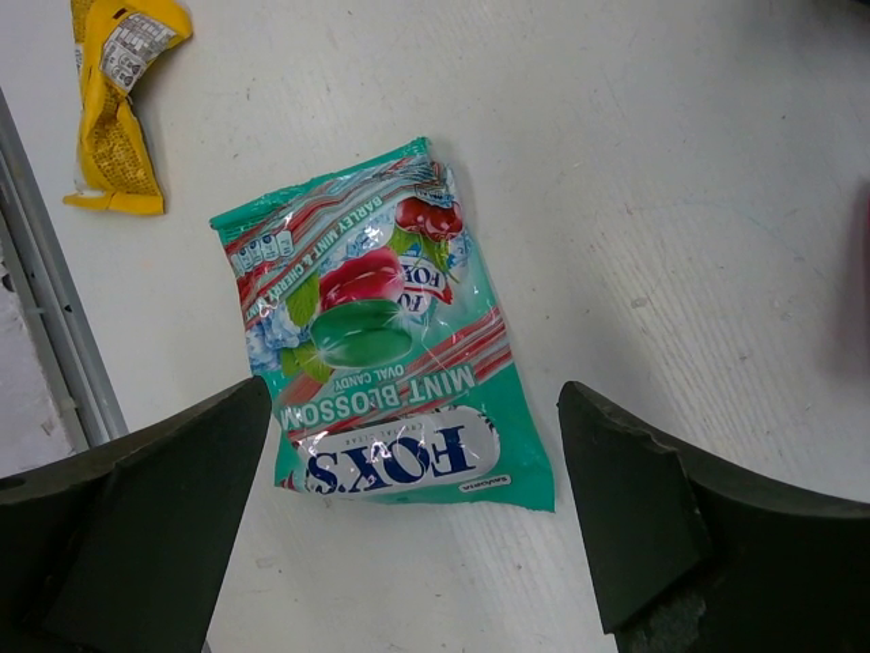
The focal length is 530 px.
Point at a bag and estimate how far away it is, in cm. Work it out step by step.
Location: (375, 333)
Edges: (318, 178), (421, 500)
Size in pixels = √((421 − 318)² + (500 − 178)²) = 338 px
Real size ≈ 15.9 cm
Distance from the camera = focal length × real size ÷ size in pixels = 530 × 15.9 ÷ 338 = 24.9 cm
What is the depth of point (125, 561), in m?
0.082
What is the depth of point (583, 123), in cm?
23.3
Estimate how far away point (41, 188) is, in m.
0.327
